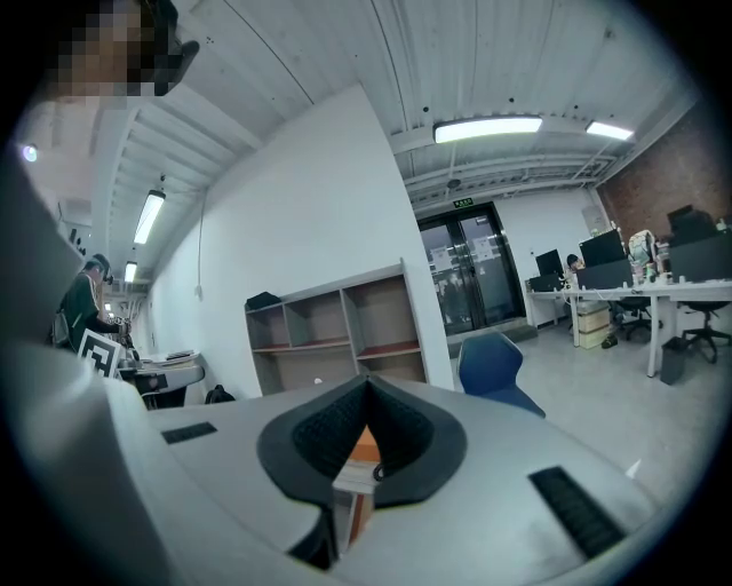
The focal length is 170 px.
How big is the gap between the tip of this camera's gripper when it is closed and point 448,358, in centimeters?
69.0

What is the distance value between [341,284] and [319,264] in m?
0.160

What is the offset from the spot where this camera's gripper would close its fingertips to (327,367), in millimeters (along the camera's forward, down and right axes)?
(707, 363, -197)

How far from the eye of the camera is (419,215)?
3.221 m

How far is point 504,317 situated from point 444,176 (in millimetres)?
2730

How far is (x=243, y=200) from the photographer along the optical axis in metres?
1.109

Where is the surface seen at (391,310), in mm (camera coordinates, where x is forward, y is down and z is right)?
(737, 106, 106)

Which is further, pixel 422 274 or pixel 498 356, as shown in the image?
pixel 498 356

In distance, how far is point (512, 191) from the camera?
2.434m

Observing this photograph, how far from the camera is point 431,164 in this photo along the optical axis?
2.000m

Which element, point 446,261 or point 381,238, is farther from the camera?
point 446,261

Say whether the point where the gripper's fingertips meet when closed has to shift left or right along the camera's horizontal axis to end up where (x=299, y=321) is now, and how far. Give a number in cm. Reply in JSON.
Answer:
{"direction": "left", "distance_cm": 33.9}

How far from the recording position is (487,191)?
2.492 metres

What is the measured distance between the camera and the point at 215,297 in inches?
45.50

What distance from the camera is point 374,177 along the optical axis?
0.784m

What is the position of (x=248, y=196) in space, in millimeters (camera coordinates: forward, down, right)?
(1088, -705, -927)

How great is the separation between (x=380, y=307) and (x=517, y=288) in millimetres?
3412

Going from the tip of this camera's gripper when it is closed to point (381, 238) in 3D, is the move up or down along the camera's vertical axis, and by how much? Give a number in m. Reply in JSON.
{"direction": "up", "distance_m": 0.271}

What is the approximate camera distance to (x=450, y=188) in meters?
2.061

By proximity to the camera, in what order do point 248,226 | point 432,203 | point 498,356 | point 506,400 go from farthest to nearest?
1. point 432,203
2. point 248,226
3. point 498,356
4. point 506,400

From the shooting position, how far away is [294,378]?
0.873 metres

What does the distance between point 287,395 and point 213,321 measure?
1706 mm

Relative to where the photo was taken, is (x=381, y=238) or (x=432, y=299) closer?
(x=432, y=299)

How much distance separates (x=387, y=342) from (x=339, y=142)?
117.4cm

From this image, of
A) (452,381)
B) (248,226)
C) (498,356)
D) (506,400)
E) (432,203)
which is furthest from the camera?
(432,203)

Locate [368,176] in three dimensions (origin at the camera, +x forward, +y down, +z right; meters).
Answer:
(0.793, -0.565, 0.007)

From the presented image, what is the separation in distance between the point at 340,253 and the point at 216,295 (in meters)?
1.192
